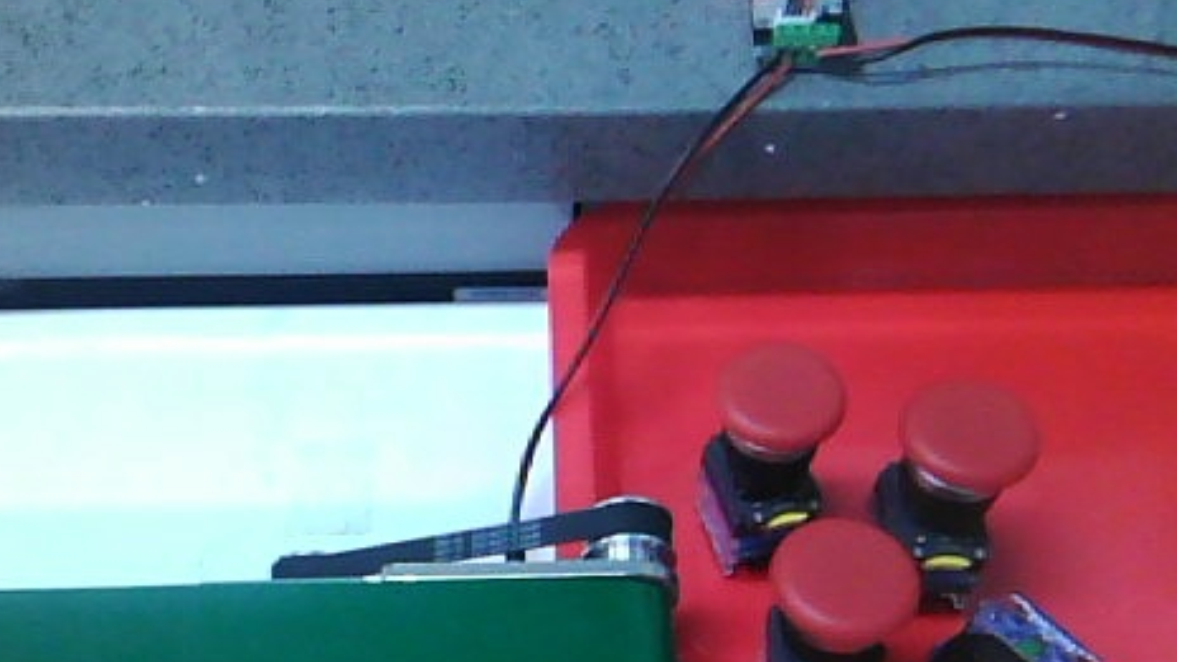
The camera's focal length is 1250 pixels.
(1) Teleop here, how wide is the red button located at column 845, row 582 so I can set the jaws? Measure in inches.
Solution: 1.4
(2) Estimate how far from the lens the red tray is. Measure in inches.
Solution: 18.8
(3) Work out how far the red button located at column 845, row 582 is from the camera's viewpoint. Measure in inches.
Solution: 12.8
